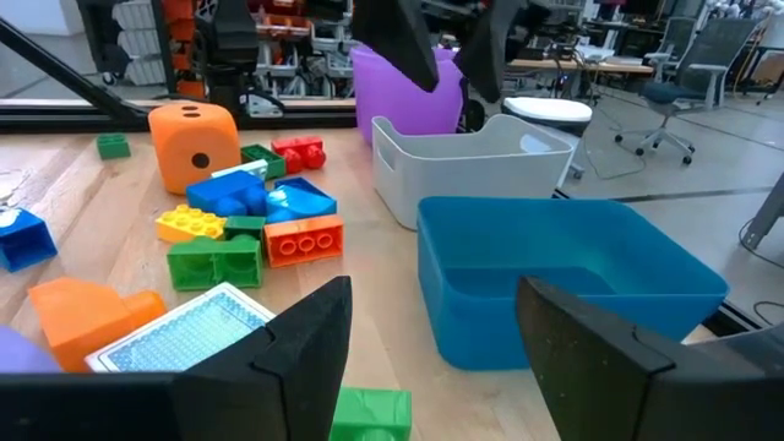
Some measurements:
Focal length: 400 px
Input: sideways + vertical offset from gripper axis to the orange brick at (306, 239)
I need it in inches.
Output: 3.3 inches to the left; 2.9 inches down.
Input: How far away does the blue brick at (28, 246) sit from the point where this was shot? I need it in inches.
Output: 12.1 inches.
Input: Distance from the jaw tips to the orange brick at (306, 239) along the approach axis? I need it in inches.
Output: 8.3 inches.
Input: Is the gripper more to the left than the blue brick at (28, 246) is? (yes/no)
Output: No.
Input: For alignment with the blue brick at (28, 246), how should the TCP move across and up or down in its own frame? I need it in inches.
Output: 11.7 inches to the left; 2.7 inches down.
